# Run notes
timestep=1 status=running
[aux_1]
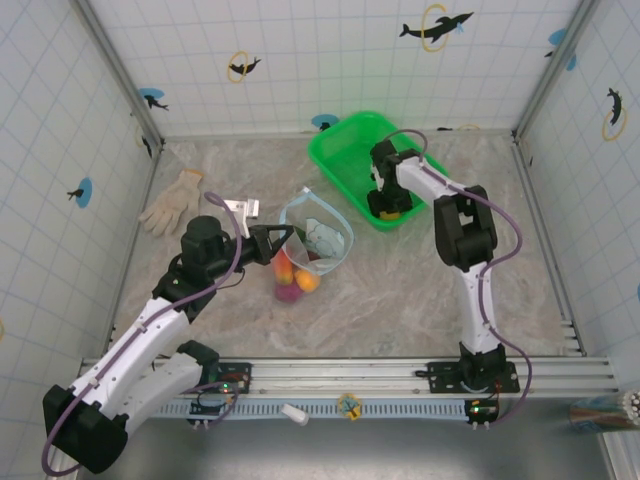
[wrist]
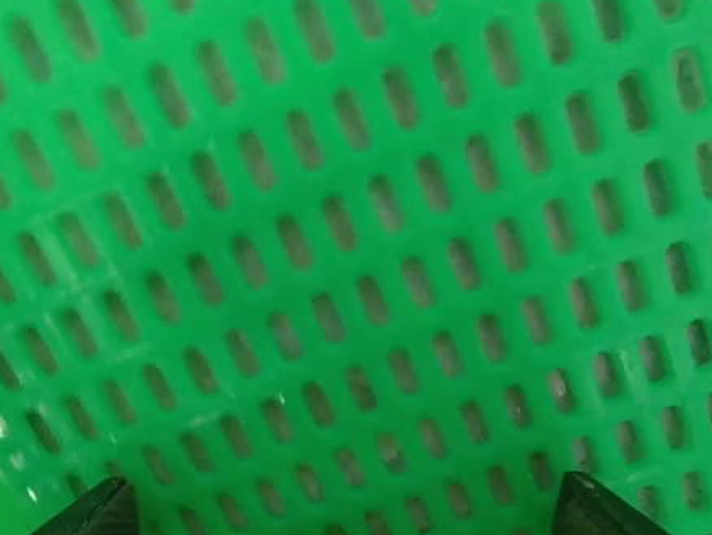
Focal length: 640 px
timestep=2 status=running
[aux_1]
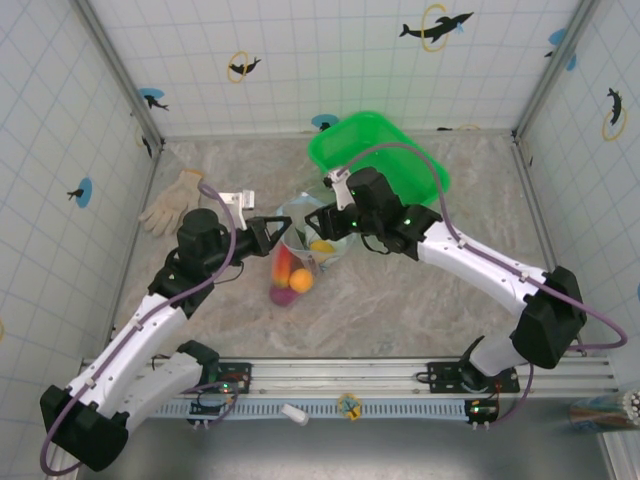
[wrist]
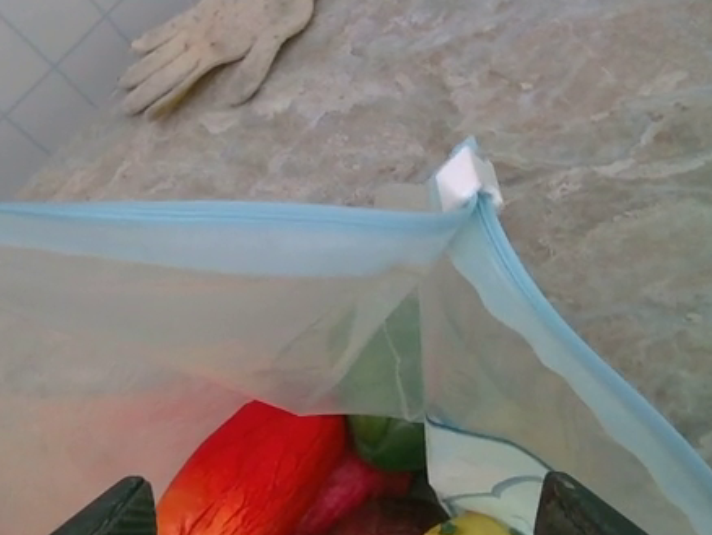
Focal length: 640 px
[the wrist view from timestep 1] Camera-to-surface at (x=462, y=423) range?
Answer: 95 mm.
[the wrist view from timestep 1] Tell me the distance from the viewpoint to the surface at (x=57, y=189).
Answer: 85 mm.
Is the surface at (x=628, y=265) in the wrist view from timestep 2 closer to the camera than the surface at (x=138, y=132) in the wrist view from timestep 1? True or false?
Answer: False.
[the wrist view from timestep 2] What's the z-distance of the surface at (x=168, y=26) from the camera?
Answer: 585 mm.
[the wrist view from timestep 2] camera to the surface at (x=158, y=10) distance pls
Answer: 645 mm.
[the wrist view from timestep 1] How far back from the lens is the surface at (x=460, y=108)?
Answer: 83 mm.
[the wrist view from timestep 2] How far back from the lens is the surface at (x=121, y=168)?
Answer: 525 mm.
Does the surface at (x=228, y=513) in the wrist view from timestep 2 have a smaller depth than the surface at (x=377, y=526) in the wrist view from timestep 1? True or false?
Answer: False.
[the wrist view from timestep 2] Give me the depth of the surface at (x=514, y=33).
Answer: 446 mm.
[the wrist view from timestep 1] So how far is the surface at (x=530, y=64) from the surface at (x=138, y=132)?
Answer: 51 mm.
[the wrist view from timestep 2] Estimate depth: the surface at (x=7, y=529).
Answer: 395 mm.
